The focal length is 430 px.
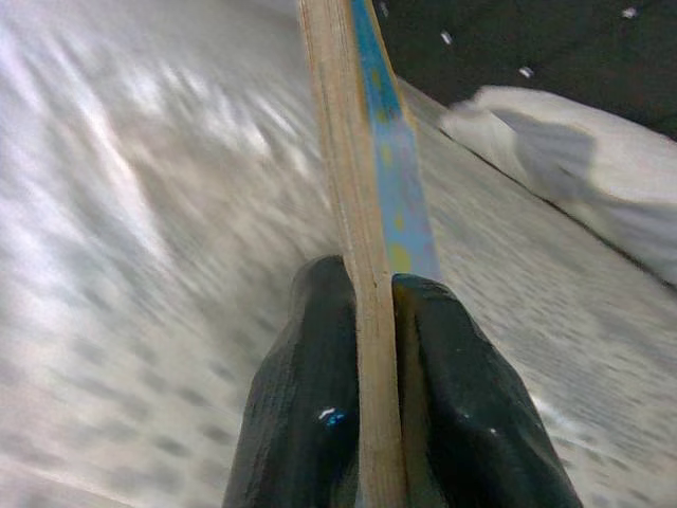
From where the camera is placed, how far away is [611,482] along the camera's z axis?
8.56 inches

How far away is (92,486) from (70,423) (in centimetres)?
2.2

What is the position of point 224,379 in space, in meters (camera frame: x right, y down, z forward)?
(-0.046, 0.051, 0.171)

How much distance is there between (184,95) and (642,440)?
0.45 metres

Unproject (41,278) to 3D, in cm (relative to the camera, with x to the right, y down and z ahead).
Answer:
(-12.1, 1.1, 17.3)

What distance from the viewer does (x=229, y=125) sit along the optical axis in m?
0.40

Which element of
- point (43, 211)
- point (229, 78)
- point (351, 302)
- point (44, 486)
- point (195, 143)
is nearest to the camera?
point (351, 302)

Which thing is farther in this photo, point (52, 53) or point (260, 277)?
point (52, 53)

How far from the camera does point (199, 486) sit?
0.438ft

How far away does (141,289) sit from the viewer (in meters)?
0.19

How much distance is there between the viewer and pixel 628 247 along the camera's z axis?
0.70 meters

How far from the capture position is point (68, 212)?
21.2 centimetres

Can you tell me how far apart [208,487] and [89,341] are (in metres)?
0.07

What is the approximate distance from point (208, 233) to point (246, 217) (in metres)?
0.04

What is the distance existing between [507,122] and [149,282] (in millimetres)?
796

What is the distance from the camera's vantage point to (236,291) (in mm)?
216

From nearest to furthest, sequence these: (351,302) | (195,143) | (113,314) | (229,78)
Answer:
(351,302), (113,314), (195,143), (229,78)

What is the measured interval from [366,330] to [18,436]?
0.12 meters

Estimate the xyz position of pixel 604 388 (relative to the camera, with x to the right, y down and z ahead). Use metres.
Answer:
(0.181, 0.094, 0.289)

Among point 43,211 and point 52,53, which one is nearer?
point 43,211

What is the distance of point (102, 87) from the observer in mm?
350

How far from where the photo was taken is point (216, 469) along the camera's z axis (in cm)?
14.0

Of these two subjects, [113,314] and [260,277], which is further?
[260,277]
